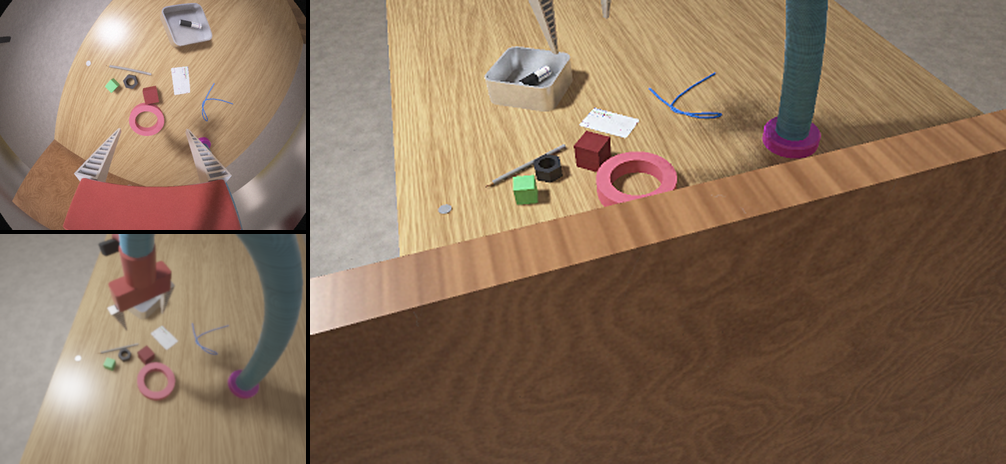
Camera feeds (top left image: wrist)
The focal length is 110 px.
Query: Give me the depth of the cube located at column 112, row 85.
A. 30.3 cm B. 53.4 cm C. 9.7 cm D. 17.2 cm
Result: A
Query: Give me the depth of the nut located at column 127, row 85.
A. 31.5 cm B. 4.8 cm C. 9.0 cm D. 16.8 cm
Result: A
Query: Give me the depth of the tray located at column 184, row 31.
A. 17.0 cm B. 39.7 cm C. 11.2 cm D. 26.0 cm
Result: D
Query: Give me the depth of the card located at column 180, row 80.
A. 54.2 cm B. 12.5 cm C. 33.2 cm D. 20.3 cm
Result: C
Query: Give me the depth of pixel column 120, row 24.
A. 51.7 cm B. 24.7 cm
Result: B
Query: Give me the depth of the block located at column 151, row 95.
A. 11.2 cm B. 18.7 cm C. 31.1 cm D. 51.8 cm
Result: C
